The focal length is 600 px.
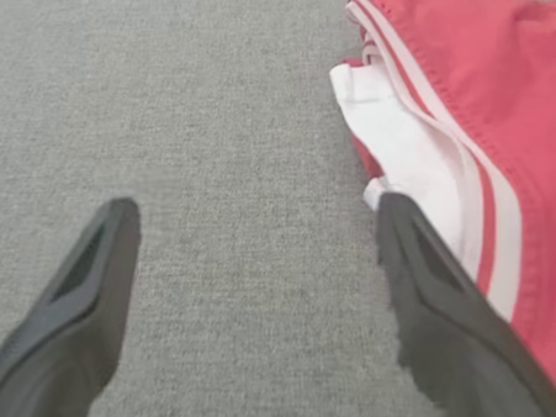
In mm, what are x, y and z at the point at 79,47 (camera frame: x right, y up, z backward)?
(-97, 79, -287)

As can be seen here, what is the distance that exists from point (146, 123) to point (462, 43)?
0.126 meters

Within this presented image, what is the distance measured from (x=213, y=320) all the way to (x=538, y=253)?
93 millimetres

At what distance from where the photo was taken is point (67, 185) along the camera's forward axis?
220 mm

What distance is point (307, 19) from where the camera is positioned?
0.288 meters

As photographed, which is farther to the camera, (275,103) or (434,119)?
(275,103)

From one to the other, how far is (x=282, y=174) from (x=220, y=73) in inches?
2.76

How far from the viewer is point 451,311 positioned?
0.265ft

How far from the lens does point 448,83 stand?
213 millimetres

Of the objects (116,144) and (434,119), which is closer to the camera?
(434,119)

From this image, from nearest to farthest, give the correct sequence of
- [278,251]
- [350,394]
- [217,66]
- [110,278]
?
[110,278], [350,394], [278,251], [217,66]

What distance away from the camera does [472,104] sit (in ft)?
0.680

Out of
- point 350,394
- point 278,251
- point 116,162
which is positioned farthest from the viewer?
point 116,162

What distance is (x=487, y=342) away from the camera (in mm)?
76

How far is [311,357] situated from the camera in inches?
6.87

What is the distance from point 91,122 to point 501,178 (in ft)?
0.518

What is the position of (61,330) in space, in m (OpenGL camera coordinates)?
(-0.027, -0.015, -0.076)

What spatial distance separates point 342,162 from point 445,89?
0.145ft

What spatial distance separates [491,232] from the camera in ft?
0.547

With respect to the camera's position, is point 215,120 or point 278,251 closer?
point 278,251

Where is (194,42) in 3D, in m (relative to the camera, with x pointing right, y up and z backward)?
(-0.040, 0.079, -0.281)

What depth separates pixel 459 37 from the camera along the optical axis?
22.2 centimetres

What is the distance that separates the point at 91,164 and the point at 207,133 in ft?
0.150
